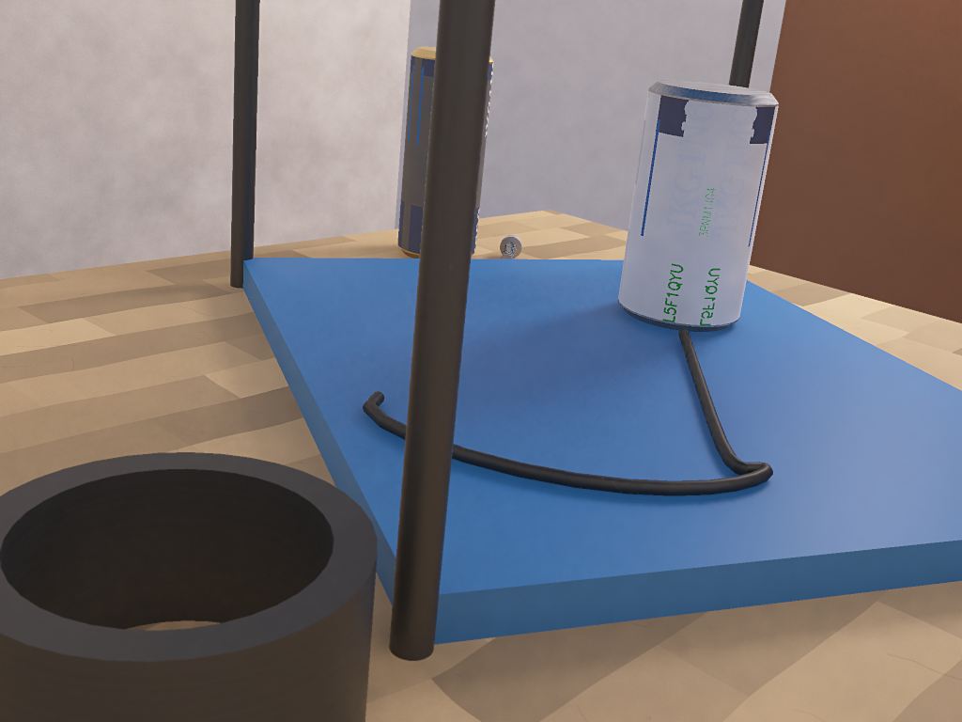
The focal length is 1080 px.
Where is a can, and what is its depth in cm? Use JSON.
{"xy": [696, 203], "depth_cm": 54.0}
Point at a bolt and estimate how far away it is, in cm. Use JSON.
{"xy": [510, 247], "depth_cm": 72.6}
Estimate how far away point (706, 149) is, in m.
0.531
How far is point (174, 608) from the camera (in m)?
0.307
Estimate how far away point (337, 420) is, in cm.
41.2
